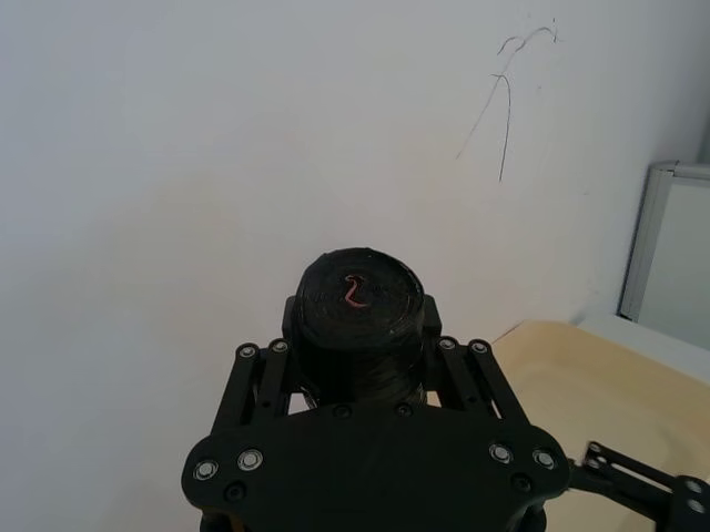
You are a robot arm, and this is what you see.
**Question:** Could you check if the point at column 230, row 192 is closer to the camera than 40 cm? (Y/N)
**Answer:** Y.

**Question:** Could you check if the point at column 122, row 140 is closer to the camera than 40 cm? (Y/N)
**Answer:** Y.

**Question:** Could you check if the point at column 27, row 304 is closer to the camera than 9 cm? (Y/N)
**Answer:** N.

